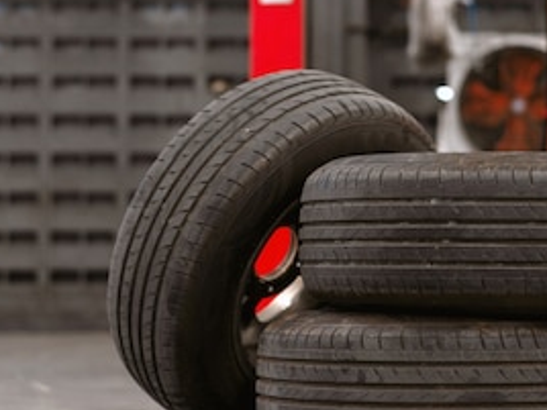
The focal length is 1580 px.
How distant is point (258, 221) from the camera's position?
343cm

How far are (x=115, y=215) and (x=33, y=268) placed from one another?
1.85 ft

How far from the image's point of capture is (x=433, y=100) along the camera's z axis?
9054 mm

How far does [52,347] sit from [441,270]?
15.6 feet

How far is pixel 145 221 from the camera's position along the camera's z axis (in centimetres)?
344

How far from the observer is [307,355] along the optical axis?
127 inches

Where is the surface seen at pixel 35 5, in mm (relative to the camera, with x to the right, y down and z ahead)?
(-1390, -1169, 9201)

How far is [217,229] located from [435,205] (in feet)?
1.57

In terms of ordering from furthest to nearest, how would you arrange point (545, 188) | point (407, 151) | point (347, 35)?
point (347, 35), point (407, 151), point (545, 188)

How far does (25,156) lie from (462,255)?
627 cm

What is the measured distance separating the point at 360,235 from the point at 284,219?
0.32 metres

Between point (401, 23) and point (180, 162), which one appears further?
point (401, 23)

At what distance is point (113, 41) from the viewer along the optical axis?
9.18 meters

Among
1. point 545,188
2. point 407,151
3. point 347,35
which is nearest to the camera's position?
point 545,188

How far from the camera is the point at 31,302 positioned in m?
9.08

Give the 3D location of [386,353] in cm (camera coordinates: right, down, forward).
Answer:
(22, 29, 315)

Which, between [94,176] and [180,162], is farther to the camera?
[94,176]

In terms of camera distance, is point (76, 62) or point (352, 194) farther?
point (76, 62)

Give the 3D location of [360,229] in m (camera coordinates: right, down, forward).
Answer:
(0.18, 0.05, 3.26)

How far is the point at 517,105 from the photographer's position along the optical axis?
8199 mm

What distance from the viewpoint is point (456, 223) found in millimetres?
3169

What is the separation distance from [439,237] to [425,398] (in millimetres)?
321

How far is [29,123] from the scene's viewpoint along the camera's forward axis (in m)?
9.17
